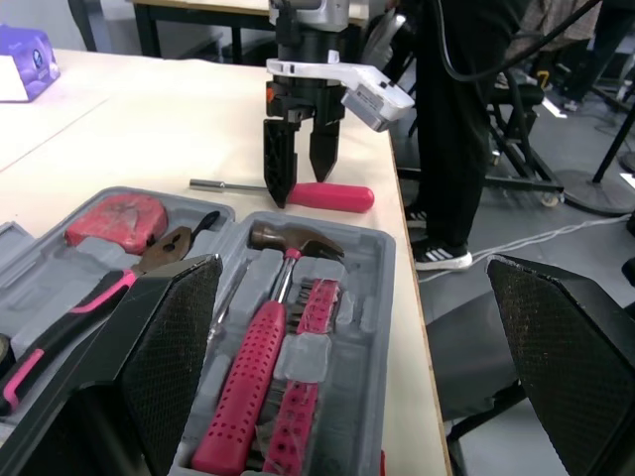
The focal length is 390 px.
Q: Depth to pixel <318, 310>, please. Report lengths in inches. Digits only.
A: 9.8
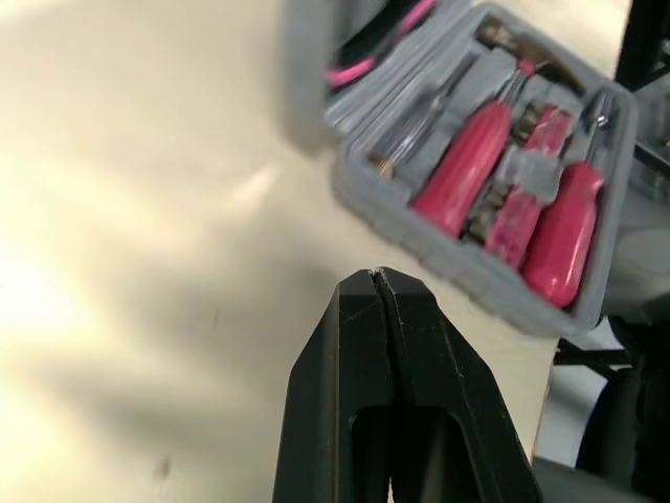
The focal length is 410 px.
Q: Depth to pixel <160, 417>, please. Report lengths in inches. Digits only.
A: 4.5
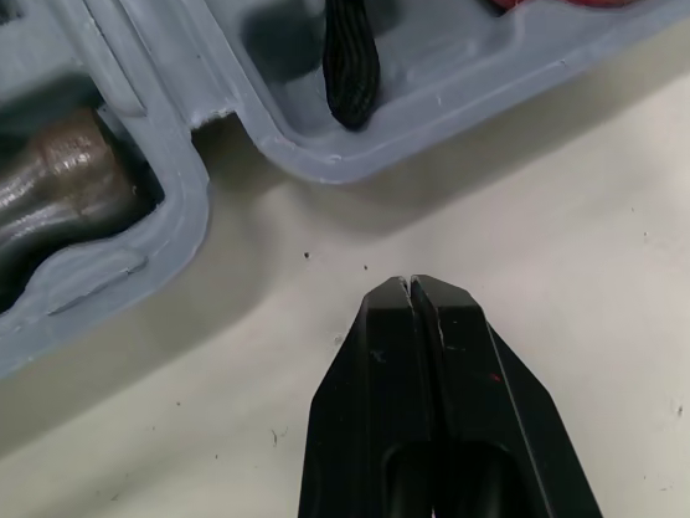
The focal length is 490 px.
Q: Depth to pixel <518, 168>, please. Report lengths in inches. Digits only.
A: 4.1
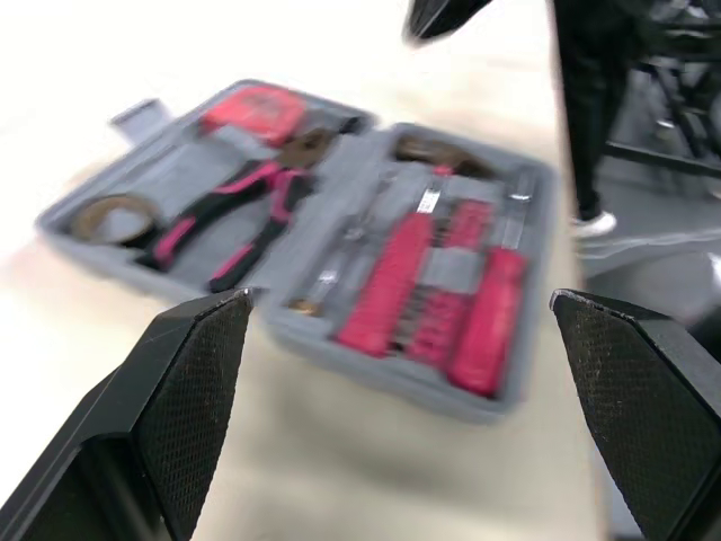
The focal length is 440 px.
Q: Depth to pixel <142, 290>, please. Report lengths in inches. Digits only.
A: 8.5
